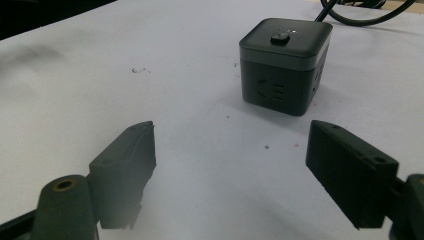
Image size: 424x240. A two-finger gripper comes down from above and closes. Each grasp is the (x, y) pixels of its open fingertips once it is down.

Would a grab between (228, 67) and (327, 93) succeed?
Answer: Yes

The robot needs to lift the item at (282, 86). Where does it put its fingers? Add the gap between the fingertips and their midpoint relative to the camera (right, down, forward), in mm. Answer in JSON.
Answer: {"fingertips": [[236, 79], [337, 57]], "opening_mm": 89, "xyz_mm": [64, -43, 182]}

